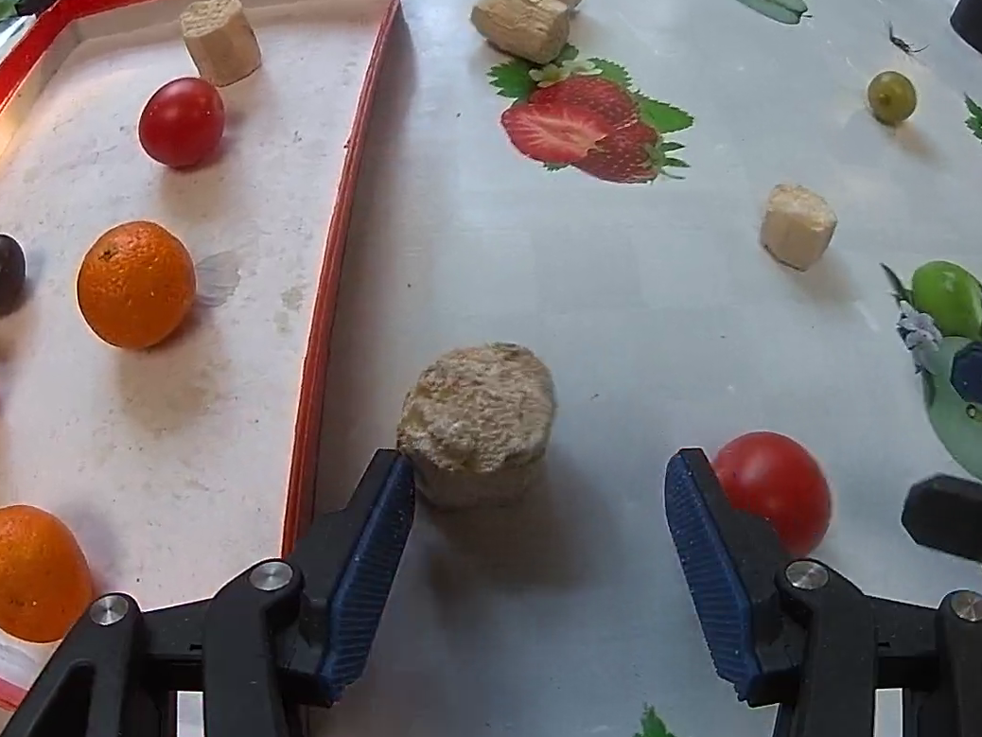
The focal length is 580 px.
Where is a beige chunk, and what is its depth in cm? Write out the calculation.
Pixel: (478, 436)
Opposite edges: (396, 440), (556, 412)
Span in the image = √((556 − 396)² + (440 − 412)²) = 162 px
True span ≈ 3.4 cm
Distance from the camera = focal length × true span / span in the image = 580 × 3.4 / 162 = 12.2 cm
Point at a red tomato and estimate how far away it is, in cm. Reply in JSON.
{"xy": [780, 491], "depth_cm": 11.7}
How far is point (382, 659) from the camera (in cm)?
11.3
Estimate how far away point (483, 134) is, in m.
0.20
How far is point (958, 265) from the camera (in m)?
0.20
